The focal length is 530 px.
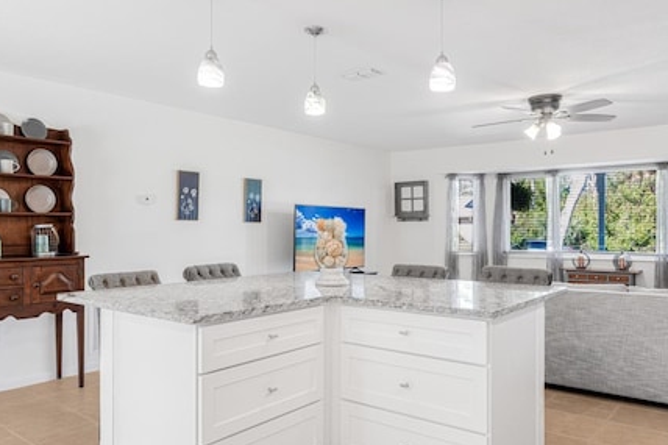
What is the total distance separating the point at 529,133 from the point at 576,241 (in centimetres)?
314

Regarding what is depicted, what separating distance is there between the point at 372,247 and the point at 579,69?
14.0 feet

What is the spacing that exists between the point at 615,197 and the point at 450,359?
225 inches

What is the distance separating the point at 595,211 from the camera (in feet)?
23.3

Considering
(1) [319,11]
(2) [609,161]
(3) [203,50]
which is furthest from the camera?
(2) [609,161]

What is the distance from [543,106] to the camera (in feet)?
15.6

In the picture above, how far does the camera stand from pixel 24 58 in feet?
12.3

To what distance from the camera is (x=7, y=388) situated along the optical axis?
402 cm

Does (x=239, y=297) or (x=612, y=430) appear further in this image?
(x=612, y=430)

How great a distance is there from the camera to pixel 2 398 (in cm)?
380

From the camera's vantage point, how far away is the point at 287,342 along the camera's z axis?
2.40 m

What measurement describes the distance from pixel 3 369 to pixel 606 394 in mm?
4525

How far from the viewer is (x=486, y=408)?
7.07 feet

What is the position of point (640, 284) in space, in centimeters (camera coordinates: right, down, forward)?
(378, 78, 654)

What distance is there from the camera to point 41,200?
4.14 metres

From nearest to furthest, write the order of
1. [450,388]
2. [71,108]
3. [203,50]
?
[450,388] → [203,50] → [71,108]

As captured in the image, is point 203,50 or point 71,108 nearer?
point 203,50

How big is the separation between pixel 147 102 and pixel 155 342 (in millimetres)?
3353

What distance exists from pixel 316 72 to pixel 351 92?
667mm

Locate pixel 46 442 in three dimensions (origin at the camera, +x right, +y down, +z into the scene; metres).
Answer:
(-1.67, 1.28, 3.00)

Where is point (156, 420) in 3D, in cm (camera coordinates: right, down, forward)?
(-74, 82, 216)

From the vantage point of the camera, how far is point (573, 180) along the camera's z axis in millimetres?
7238

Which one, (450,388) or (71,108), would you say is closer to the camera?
(450,388)
